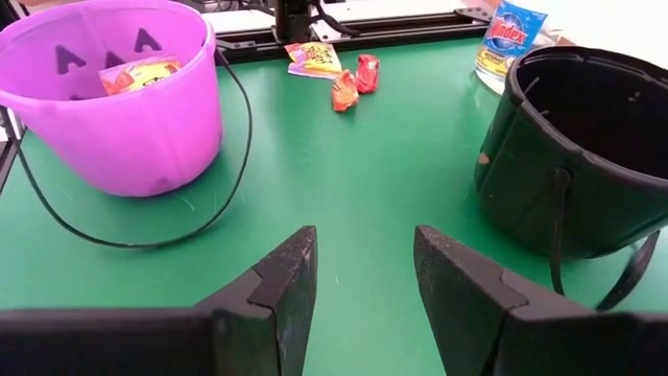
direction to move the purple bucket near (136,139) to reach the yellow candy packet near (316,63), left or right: right
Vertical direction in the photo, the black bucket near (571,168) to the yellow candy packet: up.
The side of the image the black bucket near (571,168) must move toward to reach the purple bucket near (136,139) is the left.
